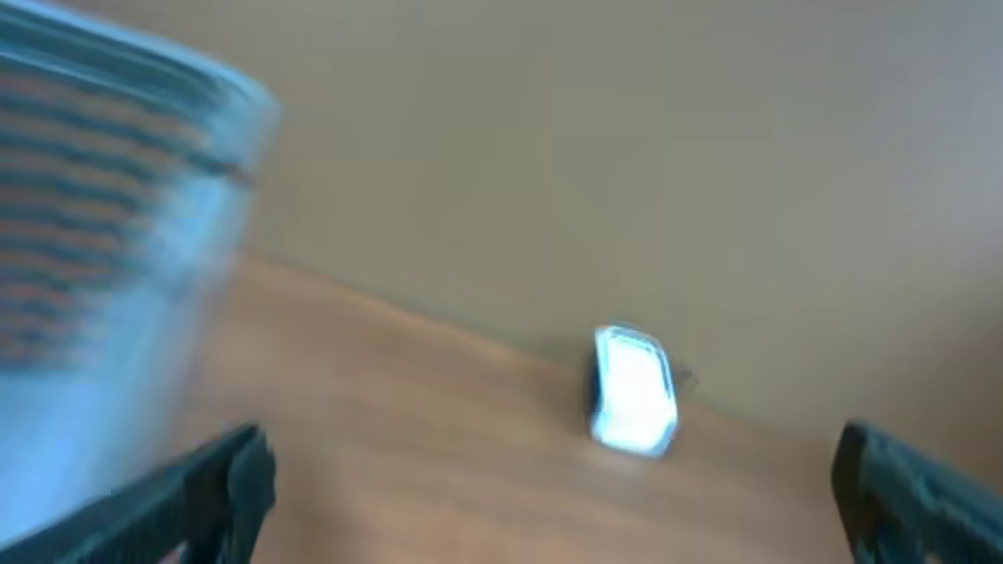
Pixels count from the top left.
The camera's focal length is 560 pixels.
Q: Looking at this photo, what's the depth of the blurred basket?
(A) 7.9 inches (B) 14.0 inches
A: (B)
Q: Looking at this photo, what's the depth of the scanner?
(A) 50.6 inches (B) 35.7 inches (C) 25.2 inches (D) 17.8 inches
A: (C)
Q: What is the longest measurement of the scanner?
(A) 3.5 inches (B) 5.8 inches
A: (B)
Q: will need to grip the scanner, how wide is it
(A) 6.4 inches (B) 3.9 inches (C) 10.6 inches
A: (B)
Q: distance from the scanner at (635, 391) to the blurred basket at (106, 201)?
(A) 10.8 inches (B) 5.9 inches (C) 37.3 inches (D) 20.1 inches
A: (D)
